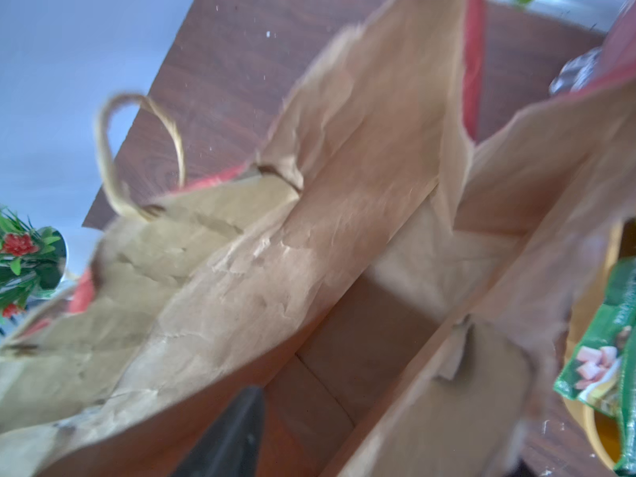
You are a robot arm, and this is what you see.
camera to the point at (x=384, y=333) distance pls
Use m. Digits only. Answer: 0.293
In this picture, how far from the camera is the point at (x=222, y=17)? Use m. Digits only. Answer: 0.439
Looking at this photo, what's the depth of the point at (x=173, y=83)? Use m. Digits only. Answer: 0.450
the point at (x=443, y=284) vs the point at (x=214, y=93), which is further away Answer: point at (x=214, y=93)
